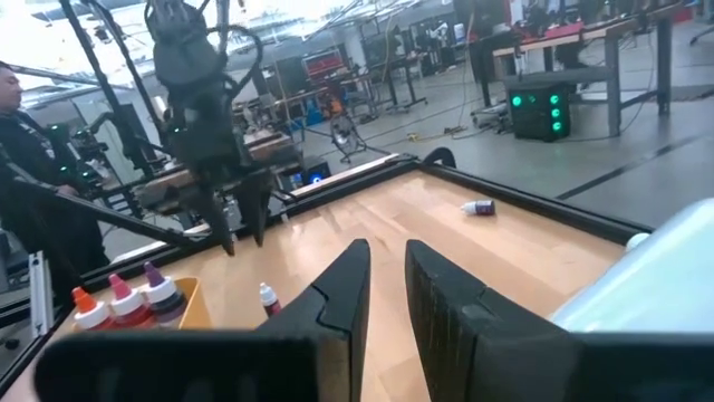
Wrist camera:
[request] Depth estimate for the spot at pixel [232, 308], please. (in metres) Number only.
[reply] 0.49
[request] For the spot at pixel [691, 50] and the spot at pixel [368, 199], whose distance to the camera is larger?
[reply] spot at pixel [691, 50]
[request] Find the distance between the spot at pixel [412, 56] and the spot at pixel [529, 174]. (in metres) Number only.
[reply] 2.54
